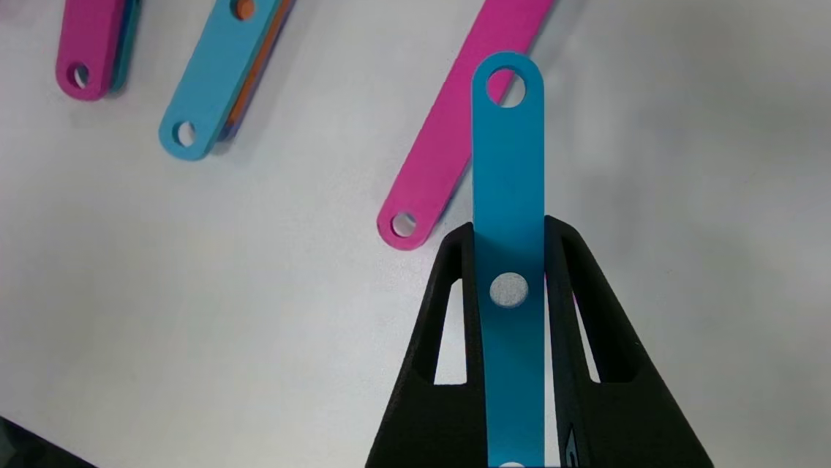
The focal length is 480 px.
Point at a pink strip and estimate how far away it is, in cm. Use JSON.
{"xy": [92, 18], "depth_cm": 17.4}
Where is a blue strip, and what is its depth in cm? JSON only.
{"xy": [232, 36], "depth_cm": 16.7}
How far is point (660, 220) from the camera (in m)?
0.175
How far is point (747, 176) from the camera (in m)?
0.170
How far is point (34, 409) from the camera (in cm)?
21.2
